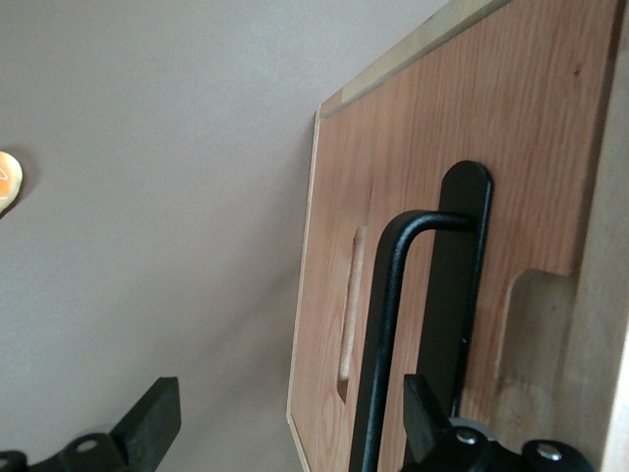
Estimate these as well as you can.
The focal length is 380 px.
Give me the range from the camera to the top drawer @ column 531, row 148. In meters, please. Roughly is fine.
0.12

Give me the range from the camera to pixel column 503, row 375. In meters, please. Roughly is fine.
0.13

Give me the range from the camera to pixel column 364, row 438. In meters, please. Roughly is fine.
0.15

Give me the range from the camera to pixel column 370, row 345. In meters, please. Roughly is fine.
0.15

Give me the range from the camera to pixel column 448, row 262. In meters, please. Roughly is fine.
0.15

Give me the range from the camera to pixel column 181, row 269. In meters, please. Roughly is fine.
0.37

